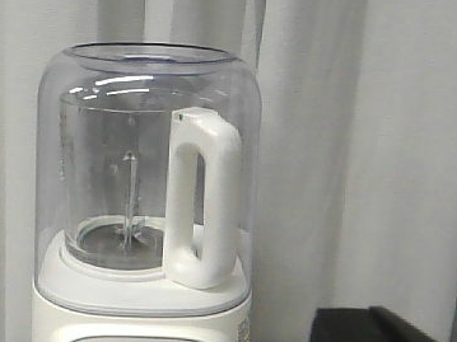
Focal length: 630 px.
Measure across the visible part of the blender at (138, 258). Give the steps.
Actual size ≈ 20.4 cm
Opposite edges: (34, 255), (251, 262)
Size in pixels = √((251 − 34)² + (262 − 255)²) = 217 px
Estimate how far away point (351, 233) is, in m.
0.70
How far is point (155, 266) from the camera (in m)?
0.56
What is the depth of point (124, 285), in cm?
53.4
